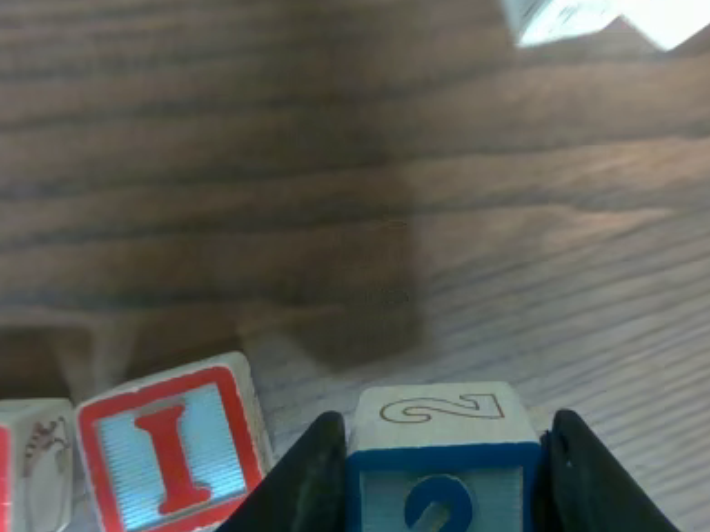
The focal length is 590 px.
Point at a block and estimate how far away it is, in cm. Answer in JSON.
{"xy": [171, 433], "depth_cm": 11.3}
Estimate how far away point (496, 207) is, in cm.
16.4
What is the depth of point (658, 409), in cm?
16.8
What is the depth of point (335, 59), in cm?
15.8
